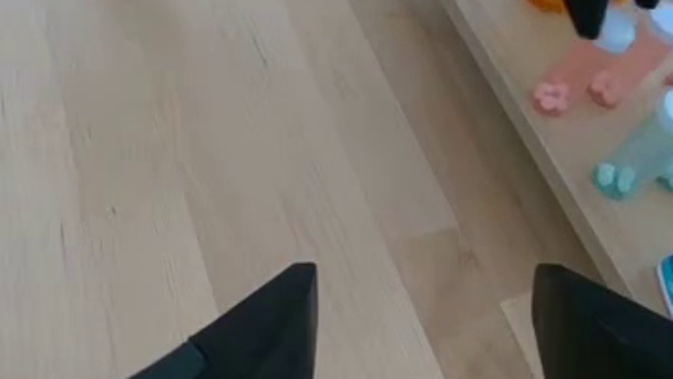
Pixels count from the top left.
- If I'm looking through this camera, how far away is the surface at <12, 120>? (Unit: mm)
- Roughly 311 mm.
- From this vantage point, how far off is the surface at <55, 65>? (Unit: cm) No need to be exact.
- I'd say 34 cm.
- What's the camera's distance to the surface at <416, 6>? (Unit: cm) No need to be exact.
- That's 44 cm.
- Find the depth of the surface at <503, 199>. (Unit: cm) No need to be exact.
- I'd say 36 cm.
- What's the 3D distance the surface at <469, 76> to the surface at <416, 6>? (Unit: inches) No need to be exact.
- Around 3 in, point to point.
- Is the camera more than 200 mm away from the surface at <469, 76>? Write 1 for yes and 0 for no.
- 1
